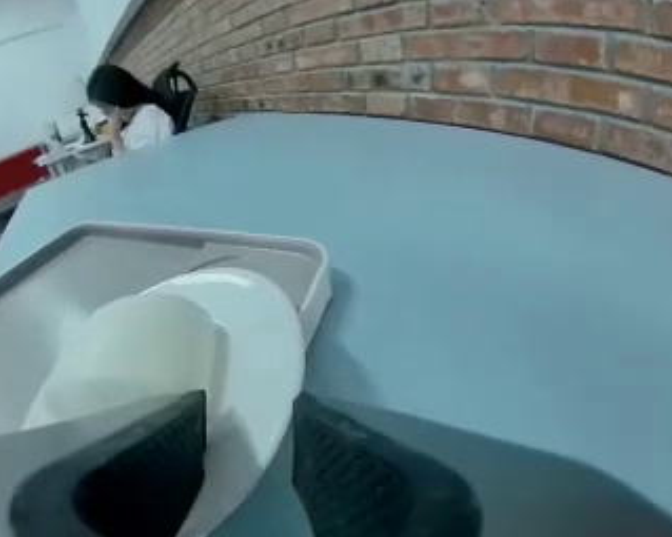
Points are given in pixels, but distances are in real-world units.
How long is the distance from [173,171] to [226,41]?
2.516 ft

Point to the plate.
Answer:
(262, 361)

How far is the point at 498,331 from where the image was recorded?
0.199 m

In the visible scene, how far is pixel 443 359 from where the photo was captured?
0.186 metres

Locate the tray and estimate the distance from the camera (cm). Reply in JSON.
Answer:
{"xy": [28, 295], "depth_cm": 20.9}

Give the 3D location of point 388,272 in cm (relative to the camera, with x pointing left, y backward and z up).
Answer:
(-4.1, -25.2, -0.3)

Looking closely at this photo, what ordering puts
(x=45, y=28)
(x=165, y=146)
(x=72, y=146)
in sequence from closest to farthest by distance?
1. (x=165, y=146)
2. (x=72, y=146)
3. (x=45, y=28)

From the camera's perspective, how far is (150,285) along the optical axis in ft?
0.718

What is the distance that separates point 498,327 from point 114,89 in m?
1.341

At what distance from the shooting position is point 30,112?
7.396 feet

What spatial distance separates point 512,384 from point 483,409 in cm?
2.4

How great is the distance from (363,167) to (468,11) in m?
0.355

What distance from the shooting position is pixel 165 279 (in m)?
0.224

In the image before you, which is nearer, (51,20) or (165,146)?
(165,146)

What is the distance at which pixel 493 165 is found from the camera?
419 millimetres

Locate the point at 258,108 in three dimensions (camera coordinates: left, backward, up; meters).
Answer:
(0.254, -1.011, 0.566)

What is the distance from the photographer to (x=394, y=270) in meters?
0.253

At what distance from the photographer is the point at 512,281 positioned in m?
0.235

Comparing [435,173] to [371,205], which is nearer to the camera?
[371,205]
